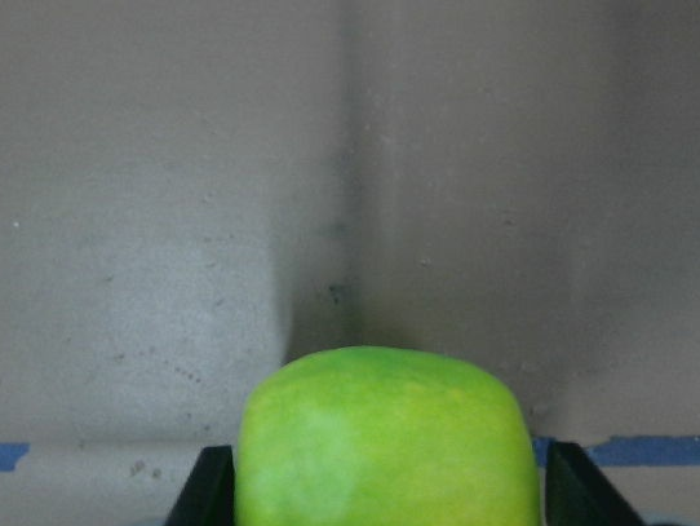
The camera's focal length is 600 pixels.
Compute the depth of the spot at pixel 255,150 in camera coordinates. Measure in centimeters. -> 17.0 cm or so.
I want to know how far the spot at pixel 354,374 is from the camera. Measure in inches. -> Depth: 5.4 in.
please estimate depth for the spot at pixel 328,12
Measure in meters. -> 0.162 m.
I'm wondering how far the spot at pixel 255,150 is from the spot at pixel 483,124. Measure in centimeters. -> Straight line: 6.5 cm.
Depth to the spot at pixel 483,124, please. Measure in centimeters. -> Depth: 16.7 cm.
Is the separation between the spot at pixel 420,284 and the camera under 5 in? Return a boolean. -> false
